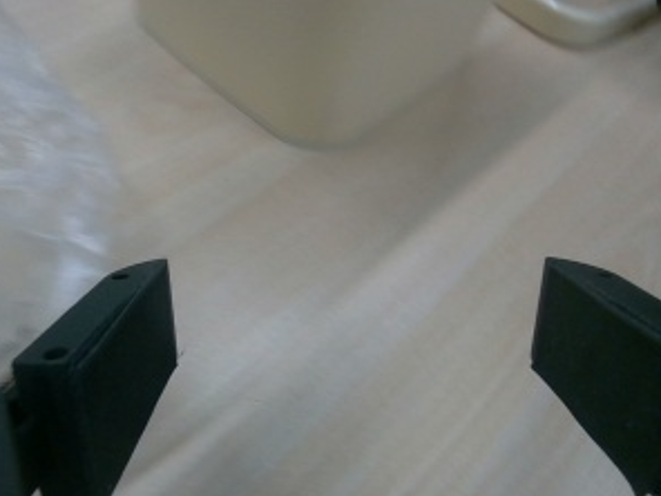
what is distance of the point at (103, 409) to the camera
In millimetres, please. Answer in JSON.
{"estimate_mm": 69}
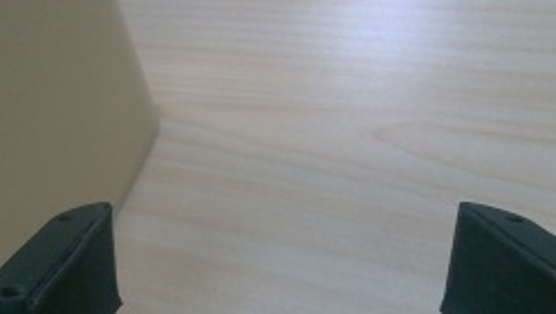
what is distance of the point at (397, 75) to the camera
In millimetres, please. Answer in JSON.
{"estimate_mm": 201}
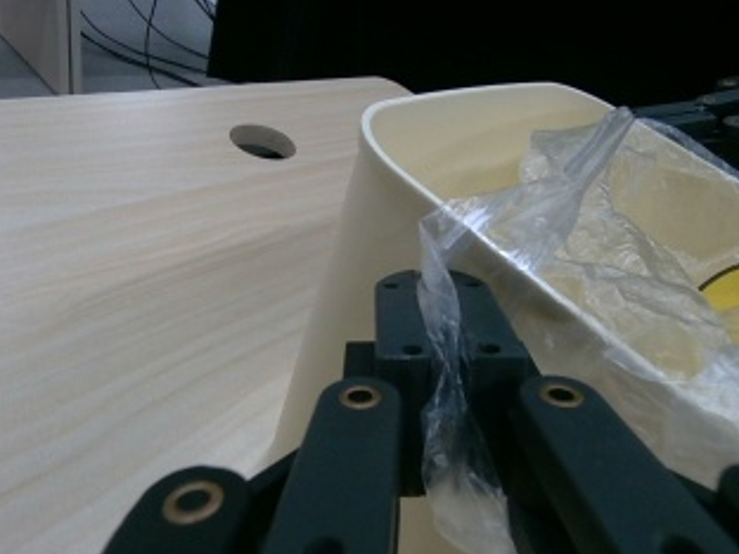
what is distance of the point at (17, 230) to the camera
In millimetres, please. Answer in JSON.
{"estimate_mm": 250}
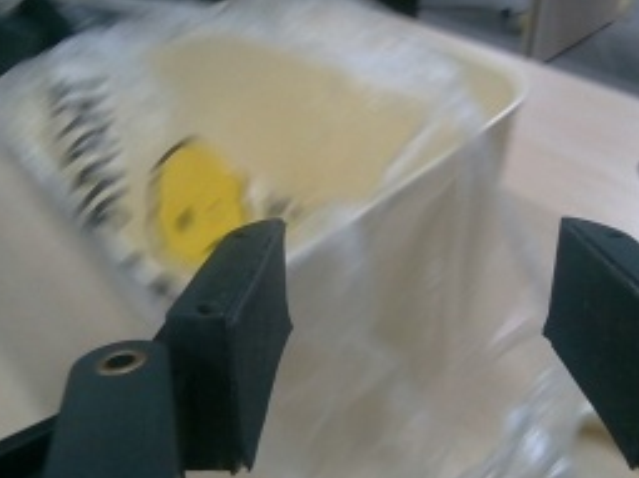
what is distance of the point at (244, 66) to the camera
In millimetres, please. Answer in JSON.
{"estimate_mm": 263}
